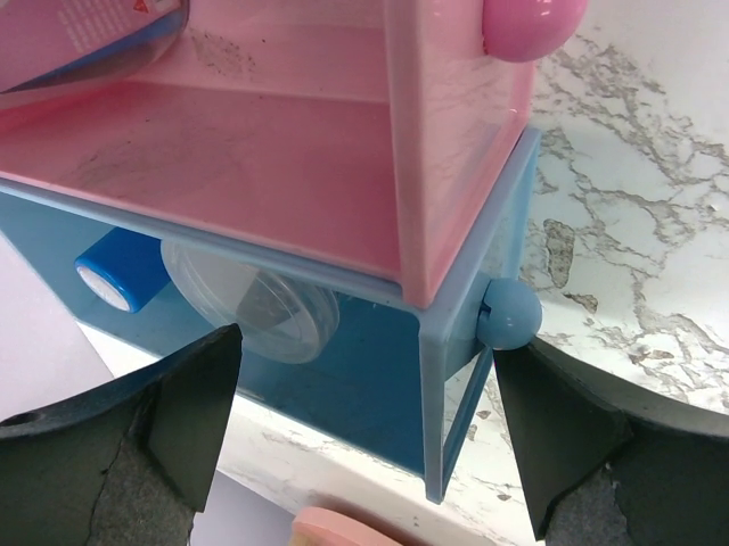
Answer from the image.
| the pink glue-stick tube @ (91, 34) depth from viewpoint | 12.0 centimeters |
| the pink glue-stick tube @ (91, 34) offset left or right | left by 7.4 centimeters |
| fingertips → the pink bin @ (342, 171) | 6.2 centimeters |
